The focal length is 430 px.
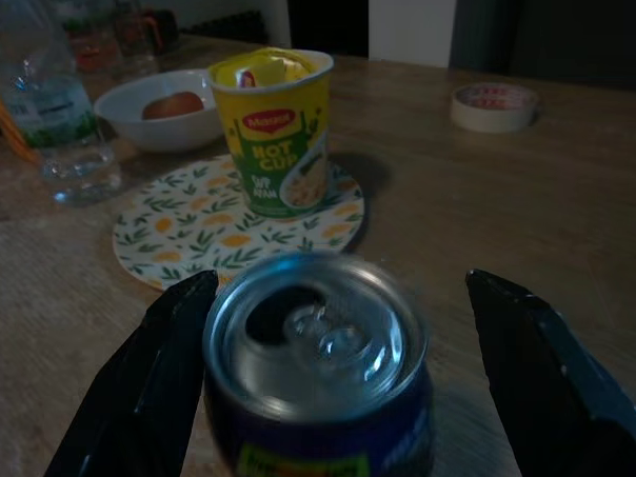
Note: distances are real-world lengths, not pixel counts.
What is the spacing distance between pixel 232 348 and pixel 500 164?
0.325 m

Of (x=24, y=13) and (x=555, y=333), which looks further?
(x=24, y=13)

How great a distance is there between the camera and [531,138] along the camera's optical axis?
38.8 centimetres

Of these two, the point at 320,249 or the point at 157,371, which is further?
the point at 320,249

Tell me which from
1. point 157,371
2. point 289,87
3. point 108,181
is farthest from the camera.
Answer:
point 108,181

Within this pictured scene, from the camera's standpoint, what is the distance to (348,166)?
363 mm

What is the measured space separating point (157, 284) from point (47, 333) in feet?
0.200

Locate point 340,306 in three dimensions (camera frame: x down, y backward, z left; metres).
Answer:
(0.015, -0.093, -0.005)

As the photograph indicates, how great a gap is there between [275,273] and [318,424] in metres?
0.038

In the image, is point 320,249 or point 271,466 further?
point 320,249

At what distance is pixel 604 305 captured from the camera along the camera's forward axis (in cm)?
21.8

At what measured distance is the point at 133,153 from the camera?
40.8 centimetres

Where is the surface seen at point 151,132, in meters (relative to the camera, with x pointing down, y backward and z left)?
(-0.091, -0.362, 0.143)

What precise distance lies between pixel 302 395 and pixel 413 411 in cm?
2.2

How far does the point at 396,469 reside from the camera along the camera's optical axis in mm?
80

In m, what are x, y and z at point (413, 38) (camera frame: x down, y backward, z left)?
(-0.274, -0.580, -0.130)

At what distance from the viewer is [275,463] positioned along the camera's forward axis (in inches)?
2.99

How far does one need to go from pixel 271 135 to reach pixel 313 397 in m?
0.200

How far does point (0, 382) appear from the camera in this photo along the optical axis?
7.87 inches

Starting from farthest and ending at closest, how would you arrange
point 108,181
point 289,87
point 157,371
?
point 108,181, point 289,87, point 157,371

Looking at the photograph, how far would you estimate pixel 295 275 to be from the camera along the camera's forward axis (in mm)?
101

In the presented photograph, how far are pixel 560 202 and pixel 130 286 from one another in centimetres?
29.4

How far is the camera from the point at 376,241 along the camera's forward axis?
276mm
